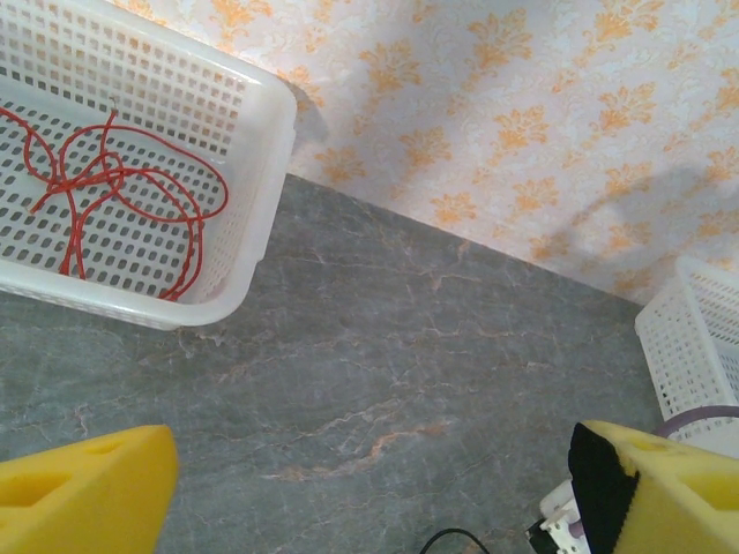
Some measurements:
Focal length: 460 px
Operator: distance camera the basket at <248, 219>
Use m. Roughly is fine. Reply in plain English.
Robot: 0.33 m.
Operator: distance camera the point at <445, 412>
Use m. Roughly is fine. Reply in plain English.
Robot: 0.43 m.
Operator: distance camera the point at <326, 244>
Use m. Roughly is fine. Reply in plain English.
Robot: 0.48 m.
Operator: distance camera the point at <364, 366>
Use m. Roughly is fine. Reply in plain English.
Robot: 0.42 m.
